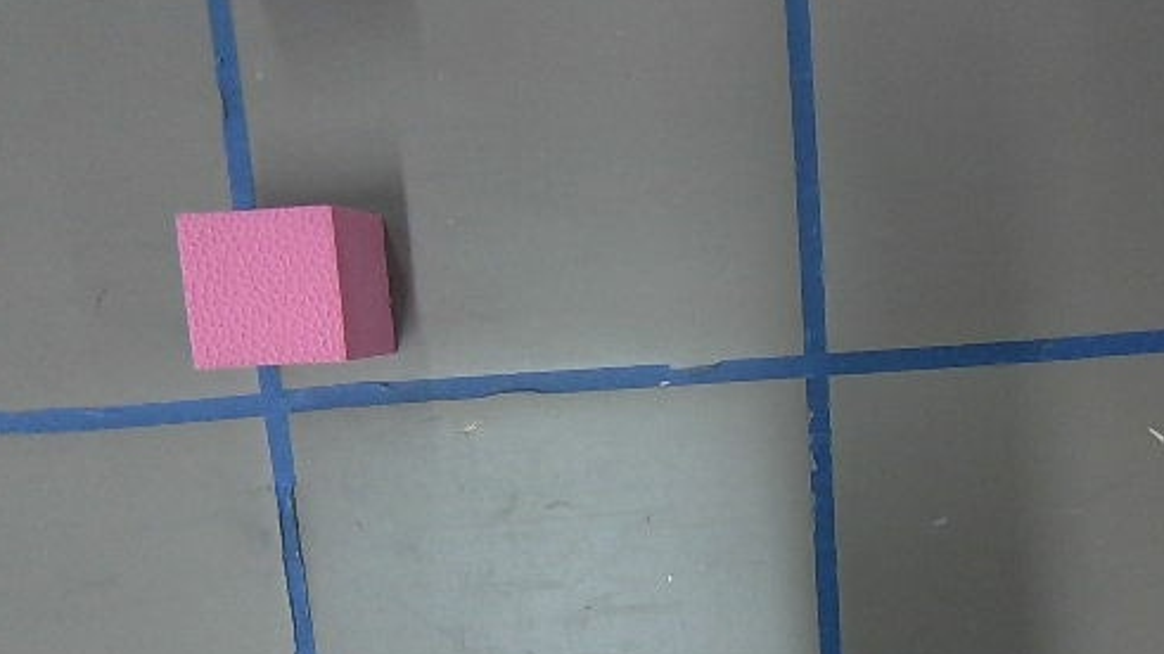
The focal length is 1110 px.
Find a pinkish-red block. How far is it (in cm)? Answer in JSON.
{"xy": [280, 287], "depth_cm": 42.0}
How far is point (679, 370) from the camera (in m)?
0.484
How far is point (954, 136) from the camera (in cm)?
46.6
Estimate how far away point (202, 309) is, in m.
0.422
